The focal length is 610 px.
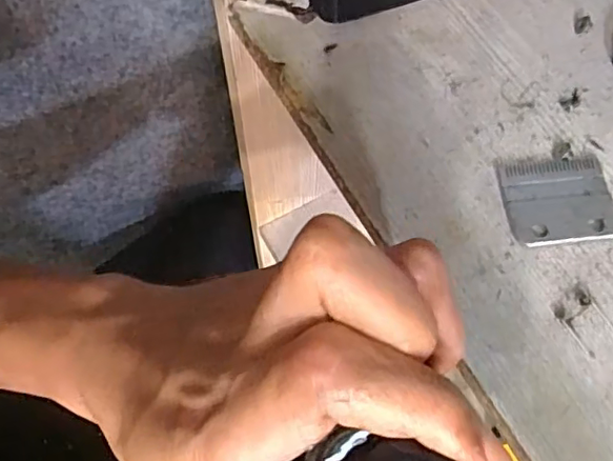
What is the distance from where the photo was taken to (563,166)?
26.9cm

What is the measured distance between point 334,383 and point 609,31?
10.23 inches

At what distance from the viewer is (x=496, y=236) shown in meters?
0.259

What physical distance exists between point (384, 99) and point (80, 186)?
0.426m

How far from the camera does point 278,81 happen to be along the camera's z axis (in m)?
0.295

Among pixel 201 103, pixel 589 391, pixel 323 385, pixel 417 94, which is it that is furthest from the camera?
pixel 201 103

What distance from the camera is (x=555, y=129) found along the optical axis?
282mm

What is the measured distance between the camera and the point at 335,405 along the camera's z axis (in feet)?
0.428

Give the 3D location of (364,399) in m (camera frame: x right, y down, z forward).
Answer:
(0.012, 0.036, 0.130)

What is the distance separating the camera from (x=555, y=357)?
9.33 inches

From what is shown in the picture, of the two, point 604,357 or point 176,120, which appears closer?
point 604,357

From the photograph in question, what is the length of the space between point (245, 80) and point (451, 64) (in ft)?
0.428

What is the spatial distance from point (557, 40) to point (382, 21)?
0.087m

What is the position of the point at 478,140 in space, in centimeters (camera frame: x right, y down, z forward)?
(7.9, -4.1, 27.8)

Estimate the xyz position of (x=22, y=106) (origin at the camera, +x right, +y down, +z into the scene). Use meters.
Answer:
(-0.227, -0.099, 0.497)

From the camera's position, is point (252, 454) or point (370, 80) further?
point (370, 80)

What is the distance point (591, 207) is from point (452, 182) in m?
0.060

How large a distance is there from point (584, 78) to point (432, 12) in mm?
80

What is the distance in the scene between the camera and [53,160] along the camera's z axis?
1.876ft

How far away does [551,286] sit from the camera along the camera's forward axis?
0.820ft

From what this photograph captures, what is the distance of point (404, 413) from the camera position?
0.427 ft

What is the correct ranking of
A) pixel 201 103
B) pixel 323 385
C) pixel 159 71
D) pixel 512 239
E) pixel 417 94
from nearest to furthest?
1. pixel 323 385
2. pixel 512 239
3. pixel 417 94
4. pixel 159 71
5. pixel 201 103

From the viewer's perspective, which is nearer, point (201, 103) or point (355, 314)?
point (355, 314)
